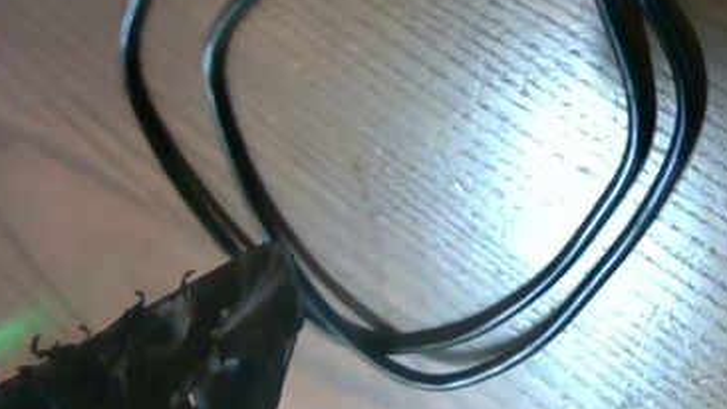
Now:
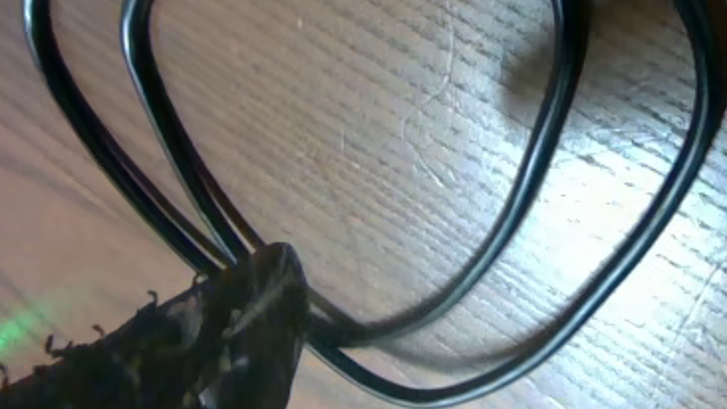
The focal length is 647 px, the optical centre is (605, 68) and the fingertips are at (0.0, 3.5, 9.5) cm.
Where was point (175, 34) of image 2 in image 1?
[247, 54]
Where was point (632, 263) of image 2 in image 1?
[618, 260]
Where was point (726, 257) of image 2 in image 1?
[691, 254]
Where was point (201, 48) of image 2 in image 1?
[267, 66]
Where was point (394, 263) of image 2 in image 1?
[412, 256]
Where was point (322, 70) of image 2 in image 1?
[369, 88]
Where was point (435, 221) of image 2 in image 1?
[452, 221]
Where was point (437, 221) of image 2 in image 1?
[455, 221]
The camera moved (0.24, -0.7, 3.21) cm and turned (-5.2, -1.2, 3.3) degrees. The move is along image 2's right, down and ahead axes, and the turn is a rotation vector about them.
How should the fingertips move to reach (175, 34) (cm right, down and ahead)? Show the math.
Match in image 1: (247, 54)
Lens distortion: small
With the camera's turn undone = (247, 54) rotated by (5.2, 1.2, -3.3) degrees = (261, 16)
Parallax in x = 261 - 175 = 86 px
Pixels from centre = 261 - 605 = -344 px
Depth = (focal length * move right - pixels from centre * move ahead) / parallax = (647 * 0.24 - (-344) * 3.21) / 86 = (155.28 - (-1104.24)) / 86 = 1259.52 / 86 = 14.6 cm
Right of the camera = (x - centre x) * depth / focal length = (175 - 605) * 14.6 / 647 = -9.7 cm
Down from the camera = (y - centre y) * depth / focal length = (34 - 68) * 14.6 / 647 = -0.8 cm
From the fingertips = (right, down, depth) - fingertips = (-9.7, -0.8, 14.6) - (0.0, 3.5, 9.5) = (-9.7, -4.3, 5.1) cm
Between the fingers? no
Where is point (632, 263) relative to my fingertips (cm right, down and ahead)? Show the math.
Match in image 1: (618, 260)
Lens distortion: small
With the camera's turn undone = (618, 260) rotated by (5.2, 1.2, -3.3) degrees = (640, 196)
Parallax in y = 196 - 263 = -67 px
Pixels from centre = 196 - 68 = 128 px
Depth = (focal length * move down - pixels from centre * move ahead) / parallax = (647 * (-0.7) - 128 * 3.21) / (-67) = (-452.9 - 410.88) / (-67) = -863.78 / (-67) = 12.9 cm
Right of the camera = (x - centre x) * depth / focal length = (632 - 605) * 12.9 / 647 = 0.5 cm
Down from the camera = (y - centre y) * depth / focal length = (263 - 68) * 12.9 / 647 = 3.9 cm
From the fingertips = (right, down, depth) - fingertips = (0.5, 3.9, 12.9) - (0.0, 3.5, 9.5) = (0.5, 0.4, 3.4) cm
Between the fingers? no
